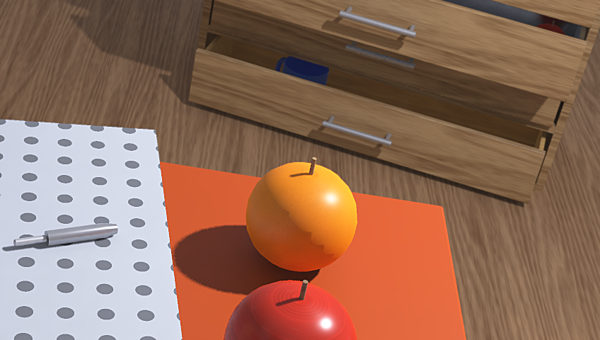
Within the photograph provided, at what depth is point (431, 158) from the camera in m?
2.143

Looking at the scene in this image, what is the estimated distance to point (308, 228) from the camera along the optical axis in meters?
0.628

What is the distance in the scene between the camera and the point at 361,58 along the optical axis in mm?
2164

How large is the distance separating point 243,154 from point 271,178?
1.488 meters

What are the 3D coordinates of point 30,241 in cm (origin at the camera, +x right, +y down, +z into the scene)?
(-14.7, 3.9, 63.2)

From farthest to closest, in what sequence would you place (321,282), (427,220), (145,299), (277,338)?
(427,220) → (321,282) → (145,299) → (277,338)

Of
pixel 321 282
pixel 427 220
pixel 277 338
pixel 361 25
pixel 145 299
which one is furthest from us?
pixel 361 25

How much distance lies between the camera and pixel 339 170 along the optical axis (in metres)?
2.145

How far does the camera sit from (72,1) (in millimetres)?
2534

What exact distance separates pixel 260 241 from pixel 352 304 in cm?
6.2

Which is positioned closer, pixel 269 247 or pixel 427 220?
pixel 269 247

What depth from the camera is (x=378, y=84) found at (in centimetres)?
235.8

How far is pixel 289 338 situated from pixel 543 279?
4.922ft

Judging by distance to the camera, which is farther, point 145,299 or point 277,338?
point 145,299

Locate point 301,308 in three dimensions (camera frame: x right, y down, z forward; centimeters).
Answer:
(0.1, 6.4, 54.1)

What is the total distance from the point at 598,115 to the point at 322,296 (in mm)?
2094

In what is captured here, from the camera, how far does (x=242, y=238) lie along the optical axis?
2.234 ft

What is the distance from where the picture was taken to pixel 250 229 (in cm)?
64.6

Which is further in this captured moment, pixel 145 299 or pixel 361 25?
pixel 361 25

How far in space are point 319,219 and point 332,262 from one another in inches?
1.41

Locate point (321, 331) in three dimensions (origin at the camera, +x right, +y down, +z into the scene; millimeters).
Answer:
(10, 74, 536)

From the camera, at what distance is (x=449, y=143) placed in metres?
2.119
